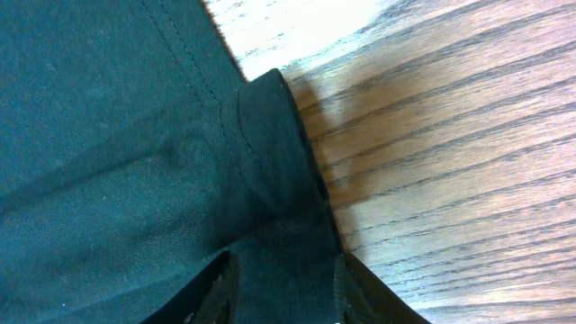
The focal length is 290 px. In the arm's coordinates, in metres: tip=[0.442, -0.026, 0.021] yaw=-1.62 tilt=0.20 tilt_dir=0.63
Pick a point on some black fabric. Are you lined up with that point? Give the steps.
Black fabric: at (158, 169)
Going straight down, the gripper lands at: (293, 229)
Error right in the image ≈ -0.056 m
Error up in the image ≈ 0.022 m
Image right, in the arm's axes = (cos(yaw), sin(yaw)) = (cos(-1.62), sin(-1.62)) = (-0.049, -0.999)
Image up, in the arm's axes = (-sin(yaw), cos(yaw)) = (0.999, -0.049)
Move = error right × image right + error up × image up = -0.056 × (-0.049, -0.999) + 0.022 × (0.999, -0.049) = (0.025, 0.055) m
New position = tip + move = (0.442, -0.026) + (0.025, 0.055) = (0.467, 0.029) m
Length of the move = √(0.025² + 0.055²) = 0.060 m
Lined up (within 0.02 m)? 0.060 ≥ 0.02, so no
